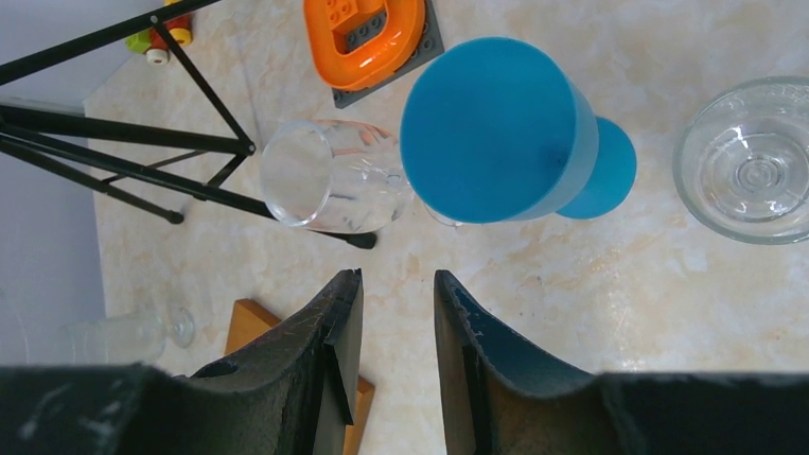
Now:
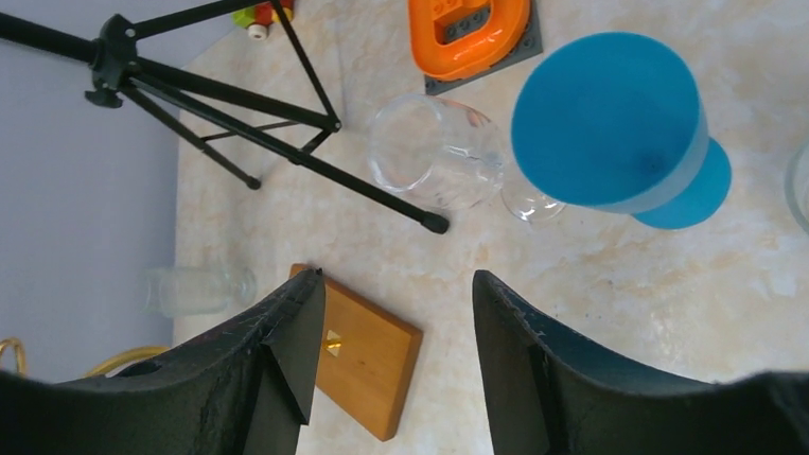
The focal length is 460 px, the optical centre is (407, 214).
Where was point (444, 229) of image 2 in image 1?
[372, 244]
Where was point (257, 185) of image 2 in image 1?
[179, 218]
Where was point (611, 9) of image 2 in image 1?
[504, 2]
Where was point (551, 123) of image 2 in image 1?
[442, 136]
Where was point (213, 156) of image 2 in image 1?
[121, 197]
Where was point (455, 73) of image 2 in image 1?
[360, 82]
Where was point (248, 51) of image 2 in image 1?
[152, 77]
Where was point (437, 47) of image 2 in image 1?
[339, 57]
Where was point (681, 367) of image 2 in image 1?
[614, 354]
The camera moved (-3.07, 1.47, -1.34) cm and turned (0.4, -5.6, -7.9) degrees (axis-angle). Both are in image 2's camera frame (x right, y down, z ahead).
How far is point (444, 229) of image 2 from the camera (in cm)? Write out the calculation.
Match in image 1: (372, 244)
Lens distortion: small
Corrected for the turn = (372, 244) rotated by (-0.4, 5.6, 7.9) degrees = (413, 245)
Disparity in x = 413 - 444 = -31 px
Pixels from centre = 413 - 407 = 6 px
Depth = (focal length * move right - pixels from centre * move ahead) / disparity = (460 * (-3.07) - 6 * (-1.34)) / (-31) = (-1412.2 - (-8.04)) / (-31) = -1404.16 / (-31) = 45.3 cm
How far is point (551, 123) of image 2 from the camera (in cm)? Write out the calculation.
Match in image 1: (442, 136)
Lens distortion: small
Corrected for the turn = (442, 136) rotated by (-0.4, 5.6, 7.9) degrees = (498, 147)
Disparity in x = 498 - 551 = -53 px
Pixels from centre = 498 - 407 = 91 px
Depth = (focal length * move right - pixels from centre * move ahead) / disparity = (460 * (-3.07) - 91 * (-1.34)) / (-53) = (-1412.2 - (-121.94)) / (-53) = -1290.26 / (-53) = 24.3 cm
